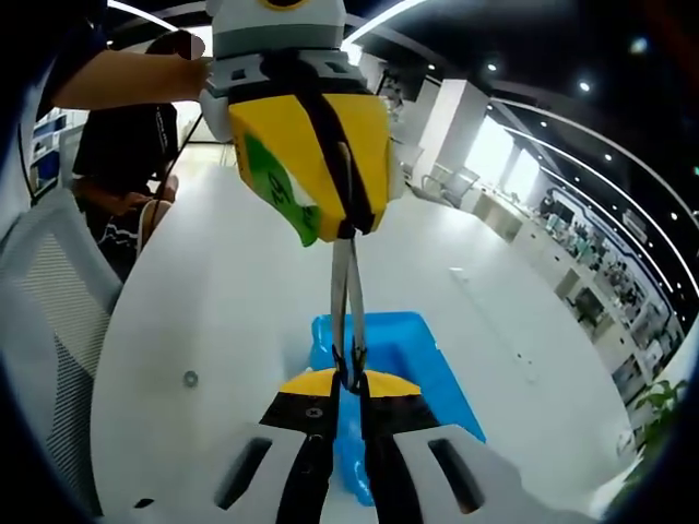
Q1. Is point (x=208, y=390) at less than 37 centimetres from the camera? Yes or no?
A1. yes

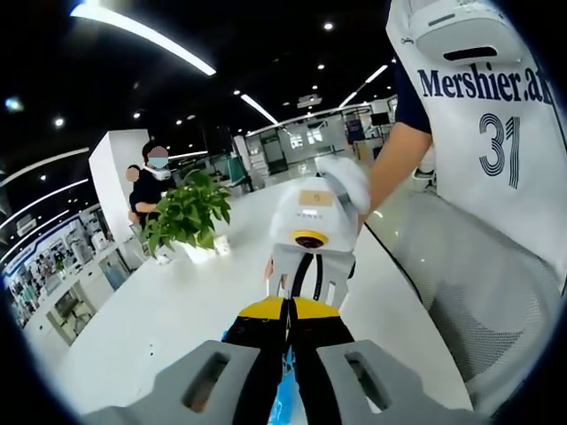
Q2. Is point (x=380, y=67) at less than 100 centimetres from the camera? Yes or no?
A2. no

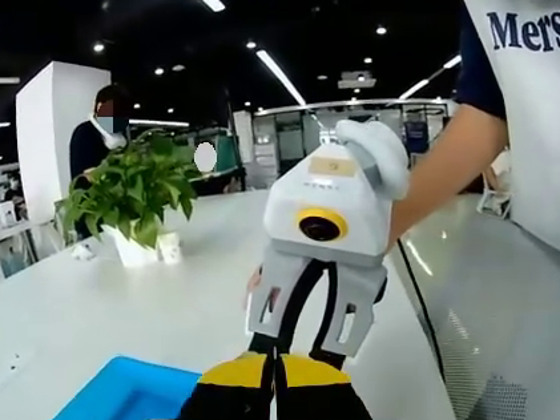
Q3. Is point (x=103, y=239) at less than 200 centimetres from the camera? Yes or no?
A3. yes

